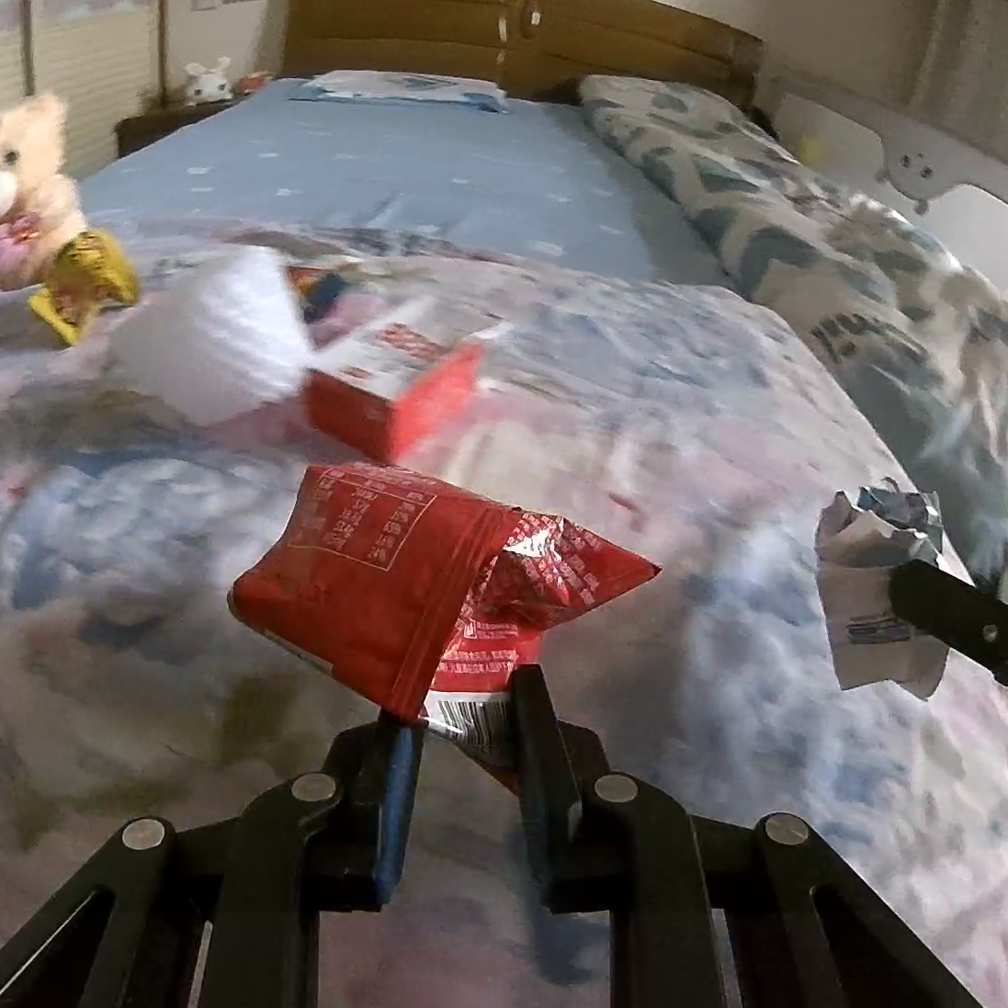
The direct distance between the red crinkled wrapper at [408, 583] and the floral blanket at [5, 658] works out to 15.8 centimeters.
The red crinkled wrapper measures 5.9 centimeters across.
Between the floral blanket at [5, 658] and the red crinkled wrapper, the lens is nearest to the red crinkled wrapper.
